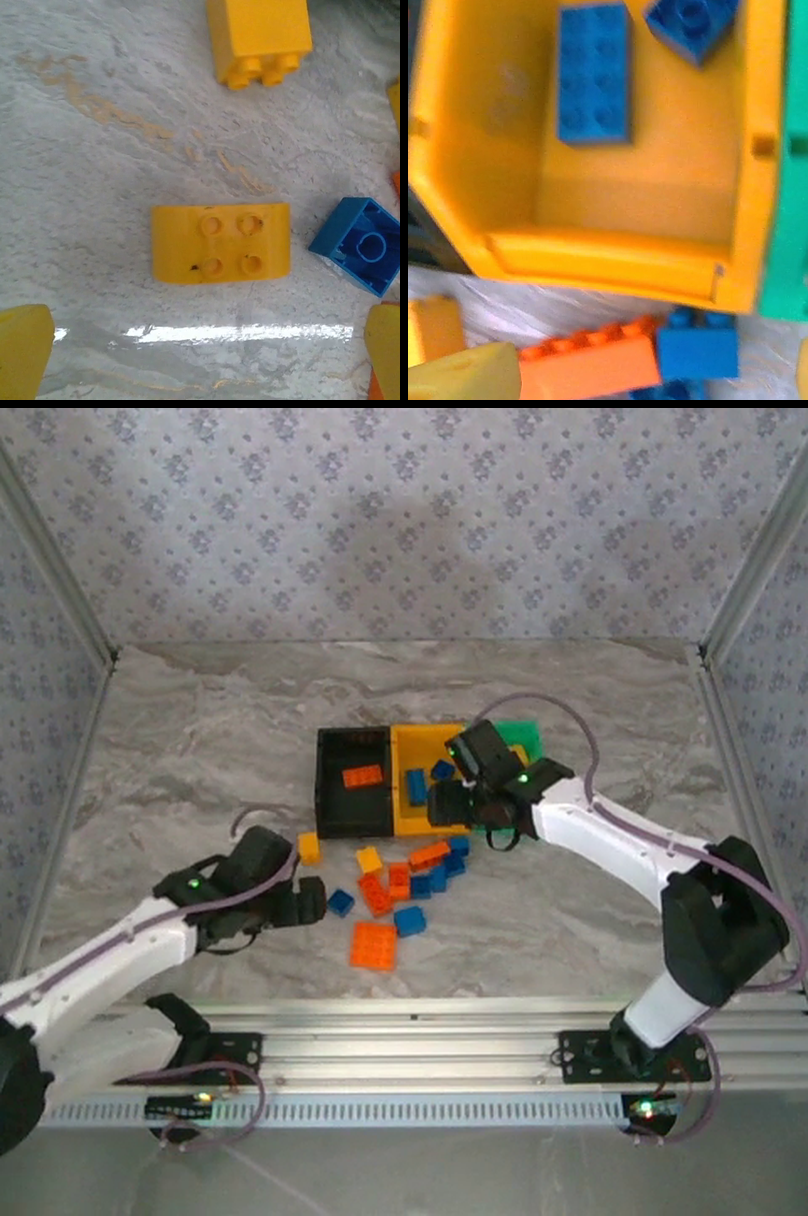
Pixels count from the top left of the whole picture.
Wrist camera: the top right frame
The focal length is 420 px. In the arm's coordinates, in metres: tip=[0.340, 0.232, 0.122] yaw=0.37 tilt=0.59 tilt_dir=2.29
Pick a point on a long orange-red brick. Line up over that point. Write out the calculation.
Long orange-red brick: at (590, 363)
Spot straight below the gripper: (698, 312)
Gap right in the picture ≈ -0.046 m
Gap up in the picture ≈ -0.022 m
Picture right, in the arm's axes = (cos(yaw), sin(yaw)) = (cos(0.37), sin(0.37)) = (0.932, 0.362)
Picture up, in the arm's axes = (-sin(yaw), cos(yaw)) = (-0.362, 0.932)
Move = gap right × picture right + gap up × picture up = -0.046 × (0.932, 0.362) + (-0.022) × (-0.362, 0.932) = (-0.035, -0.037) m
Target = tip + move = (0.340, 0.232) + (-0.035, -0.037) = (0.305, 0.195) m
Distance to move = √((-0.035)² + (-0.037)²) = 0.051 m
Lined up before moving (within 0.02 m)? 0.051 ≥ 0.02, so no
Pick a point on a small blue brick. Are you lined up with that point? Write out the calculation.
Small blue brick: at (692, 9)
Spot straight below the gripper: (698, 312)
Gap right in the picture ≈ 0.000 m
Gap up in the picture ≈ 0.131 m
Picture right, in the arm's axes = (cos(yaw), sin(yaw)) = (cos(0.37), sin(0.37)) = (0.932, 0.362)
Picture up, in the arm's axes = (-sin(yaw), cos(yaw)) = (-0.362, 0.932)
Move = gap right × picture right + gap up × picture up = 0.000 × (0.932, 0.362) + 0.131 × (-0.362, 0.932) = (-0.047, 0.122) m
Target = tip + move = (0.340, 0.232) + (-0.047, 0.122) = (0.293, 0.354) m
Distance to move = √((-0.047)² + 0.122²) = 0.131 m
Lined up (within 0.02 m)? 0.131 ≥ 0.02, so no
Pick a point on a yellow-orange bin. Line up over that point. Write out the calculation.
Yellow-orange bin: at (770, 104)
Spot straight below the gripper: (698, 312)
Gap right in the picture ≈ 0.028 m
Gap up in the picture ≈ 0.065 m
Picture right, in the arm's axes = (cos(yaw), sin(yaw)) = (cos(0.37), sin(0.37)) = (0.932, 0.362)
Picture up, in the arm's axes = (-sin(yaw), cos(yaw)) = (-0.362, 0.932)
Move = gap right × picture right + gap up × picture up = 0.028 × (0.932, 0.362) + 0.065 × (-0.362, 0.932) = (0.003, 0.071) m
Target = tip + move = (0.340, 0.232) + (0.003, 0.071) = (0.343, 0.303) m
Distance to move = √(0.003² + 0.071²) = 0.071 m
Lined up before moving (within 0.02 m)? 0.071 ≥ 0.02, so no
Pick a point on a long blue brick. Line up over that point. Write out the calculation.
Long blue brick: at (596, 72)
Spot straight below the gripper: (698, 312)
Gap right in the picture ≈ -0.044 m
Gap up in the picture ≈ 0.105 m
Picture right, in the arm's axes = (cos(yaw), sin(yaw)) = (cos(0.37), sin(0.37)) = (0.932, 0.362)
Picture up, in the arm's axes = (-sin(yaw), cos(yaw)) = (-0.362, 0.932)
Move = gap right × picture right + gap up × picture up = -0.044 × (0.932, 0.362) + 0.105 × (-0.362, 0.932) = (-0.079, 0.082) m
Target = tip + move = (0.340, 0.232) + (-0.079, 0.082) = (0.261, 0.314) m
Distance to move = √((-0.079)² + 0.082²) = 0.114 m
Lined up before moving (within 0.02 m)? 0.114 ≥ 0.02, so no
